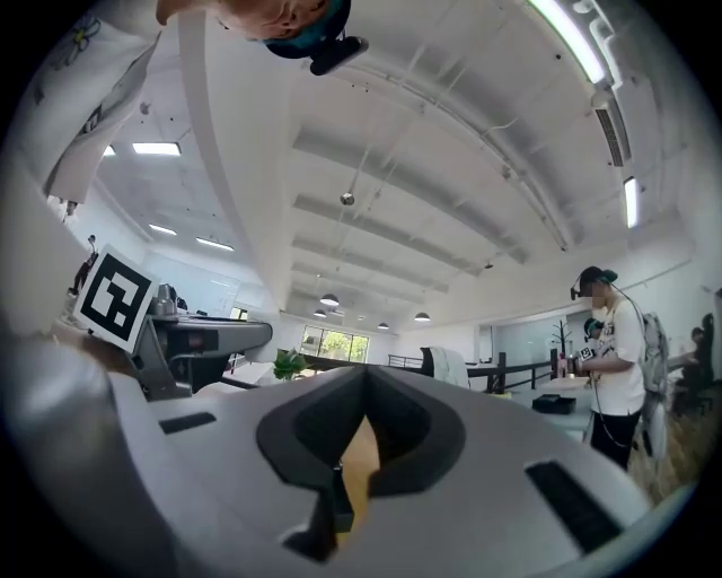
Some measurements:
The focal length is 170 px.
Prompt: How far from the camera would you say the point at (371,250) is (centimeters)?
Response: About 455.4 cm.

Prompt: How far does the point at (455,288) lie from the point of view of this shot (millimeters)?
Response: I'd say 5552 mm.

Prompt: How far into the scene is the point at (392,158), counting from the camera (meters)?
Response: Somewhere near 2.100 m.

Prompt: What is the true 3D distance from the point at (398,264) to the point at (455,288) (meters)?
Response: Close to 2.298 m.

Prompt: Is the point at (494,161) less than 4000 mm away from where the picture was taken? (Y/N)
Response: Y

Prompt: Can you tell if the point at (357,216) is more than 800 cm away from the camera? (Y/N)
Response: N

